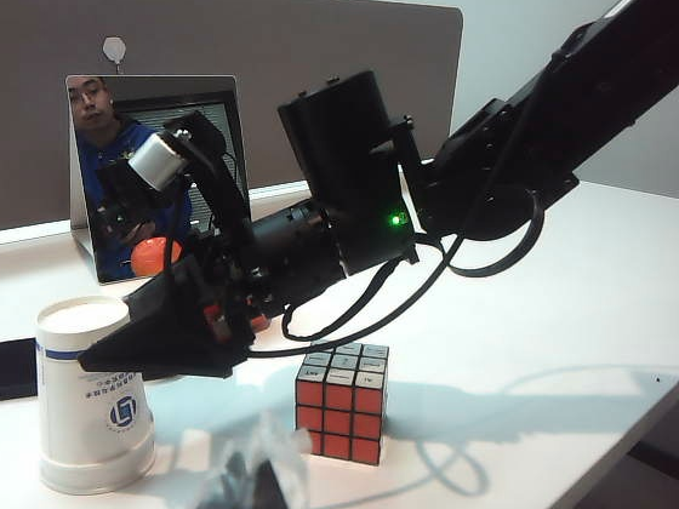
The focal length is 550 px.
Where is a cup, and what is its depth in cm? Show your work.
Location: (95, 399)
Edges: (92, 297), (99, 492)
Size in the image = √((99 - 92)² + (492 - 297)²) = 195 px
Physical size ≈ 11.9 cm
Distance = focal length · physical size / size in the image = 550 · 11.9 / 195 = 33.6 cm
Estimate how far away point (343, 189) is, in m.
0.314
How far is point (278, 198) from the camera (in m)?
0.980
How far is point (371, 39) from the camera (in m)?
1.042
